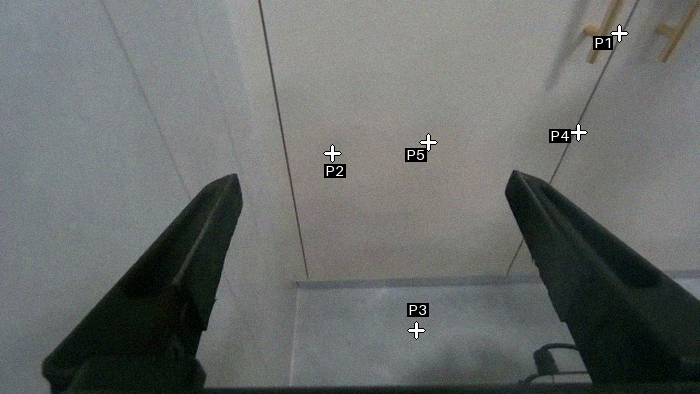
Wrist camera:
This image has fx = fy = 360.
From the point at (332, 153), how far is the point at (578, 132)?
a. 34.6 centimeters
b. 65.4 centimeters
a
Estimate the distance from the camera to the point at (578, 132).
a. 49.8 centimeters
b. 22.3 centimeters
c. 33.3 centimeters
a
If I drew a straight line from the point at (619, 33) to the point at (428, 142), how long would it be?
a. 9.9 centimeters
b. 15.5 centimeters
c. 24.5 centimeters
c
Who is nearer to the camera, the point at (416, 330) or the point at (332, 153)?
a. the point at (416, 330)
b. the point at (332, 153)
b
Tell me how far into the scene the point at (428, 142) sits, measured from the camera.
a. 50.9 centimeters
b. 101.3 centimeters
a
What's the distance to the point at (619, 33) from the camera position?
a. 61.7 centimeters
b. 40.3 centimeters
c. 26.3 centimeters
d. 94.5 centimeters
b
